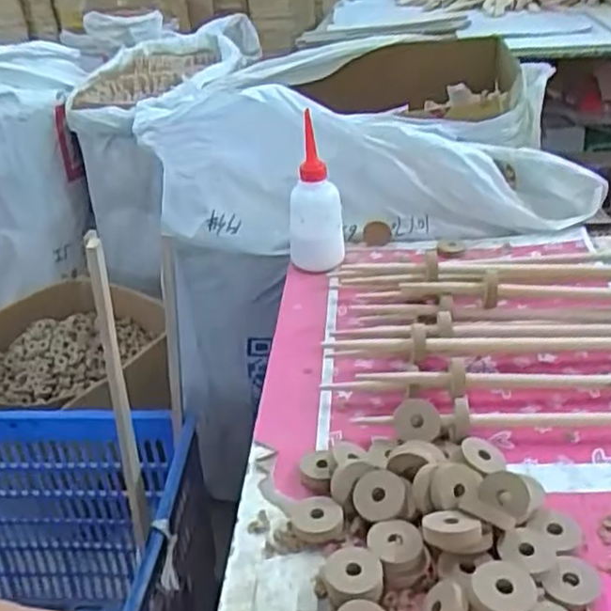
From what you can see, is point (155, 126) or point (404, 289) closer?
point (404, 289)

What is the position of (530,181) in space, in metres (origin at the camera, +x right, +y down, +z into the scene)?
(0.279, -0.153, 0.877)

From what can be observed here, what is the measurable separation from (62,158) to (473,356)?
1320 mm

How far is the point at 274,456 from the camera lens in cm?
54.8

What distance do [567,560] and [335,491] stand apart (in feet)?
0.51

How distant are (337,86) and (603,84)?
1195 millimetres

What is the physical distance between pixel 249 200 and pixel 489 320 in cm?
37.5

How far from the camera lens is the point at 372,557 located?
440 mm

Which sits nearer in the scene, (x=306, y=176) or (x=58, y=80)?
(x=306, y=176)

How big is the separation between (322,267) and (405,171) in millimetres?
156

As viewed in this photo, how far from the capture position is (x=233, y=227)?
2.861ft

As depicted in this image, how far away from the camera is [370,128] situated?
835 millimetres

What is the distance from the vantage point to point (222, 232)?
0.87 metres

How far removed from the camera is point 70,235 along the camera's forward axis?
1.63m

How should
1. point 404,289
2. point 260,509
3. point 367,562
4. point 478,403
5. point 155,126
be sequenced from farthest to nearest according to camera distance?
point 155,126, point 404,289, point 478,403, point 260,509, point 367,562

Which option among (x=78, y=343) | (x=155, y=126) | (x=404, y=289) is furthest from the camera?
(x=78, y=343)

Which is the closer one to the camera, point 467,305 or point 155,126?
point 467,305

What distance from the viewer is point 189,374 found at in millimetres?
1126

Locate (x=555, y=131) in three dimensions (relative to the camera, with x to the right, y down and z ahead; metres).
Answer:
(0.702, -0.491, 1.993)

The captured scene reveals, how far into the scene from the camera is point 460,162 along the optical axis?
82.8cm

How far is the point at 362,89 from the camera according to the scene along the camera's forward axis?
1215 mm

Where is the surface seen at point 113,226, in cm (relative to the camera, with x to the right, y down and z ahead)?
(-43.9, -18.1, 160.8)

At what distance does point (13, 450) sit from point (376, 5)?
1.72 metres
